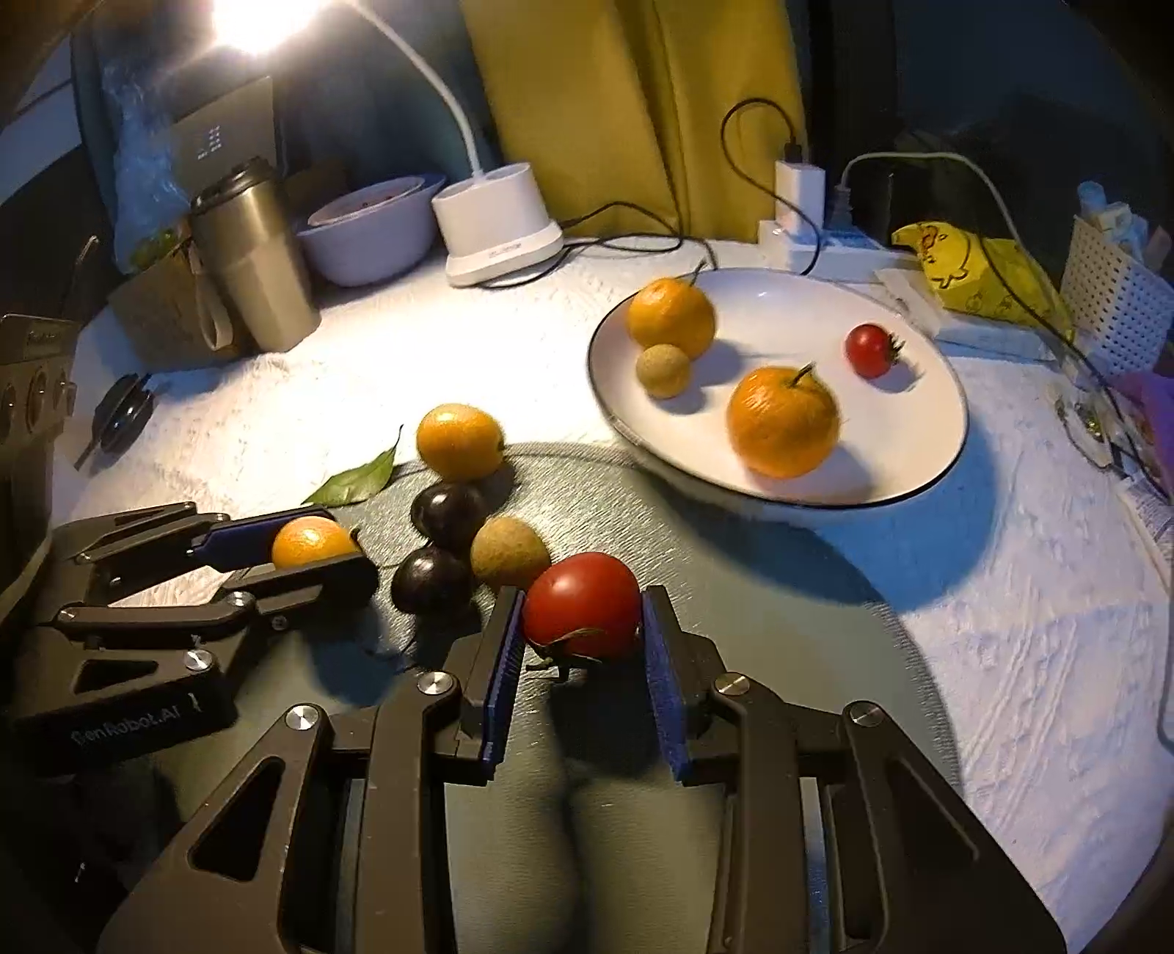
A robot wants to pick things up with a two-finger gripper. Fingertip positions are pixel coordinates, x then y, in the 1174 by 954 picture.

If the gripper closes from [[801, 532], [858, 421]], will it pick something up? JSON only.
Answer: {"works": false, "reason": "slips"}

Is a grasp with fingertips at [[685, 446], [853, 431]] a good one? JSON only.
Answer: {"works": true}

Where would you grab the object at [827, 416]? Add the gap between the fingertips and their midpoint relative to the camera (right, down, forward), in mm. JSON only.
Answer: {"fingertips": [[701, 392], [864, 502]], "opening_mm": 83, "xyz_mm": [76, -15, 163]}

